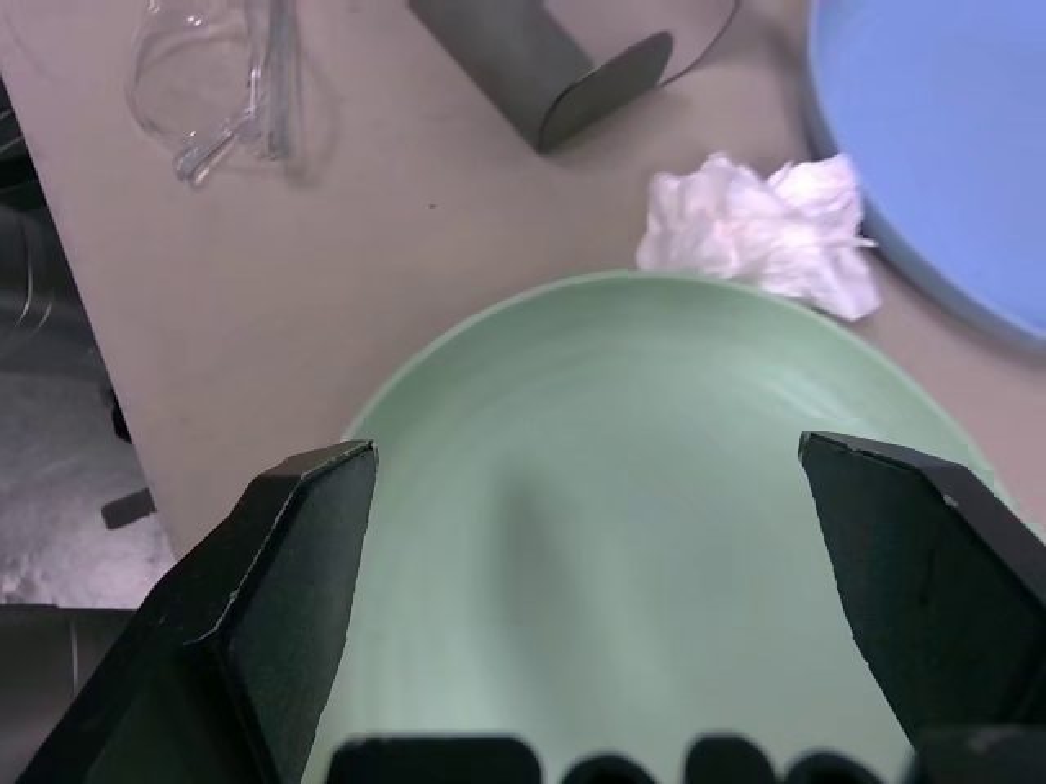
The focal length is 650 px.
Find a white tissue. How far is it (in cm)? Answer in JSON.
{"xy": [782, 232], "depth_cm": 18.9}
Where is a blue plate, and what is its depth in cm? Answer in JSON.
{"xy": [927, 85], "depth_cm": 23.8}
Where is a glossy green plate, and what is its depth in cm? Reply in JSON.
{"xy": [597, 570], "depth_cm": 16.8}
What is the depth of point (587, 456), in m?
0.179
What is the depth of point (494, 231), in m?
0.201
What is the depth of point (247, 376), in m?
0.185
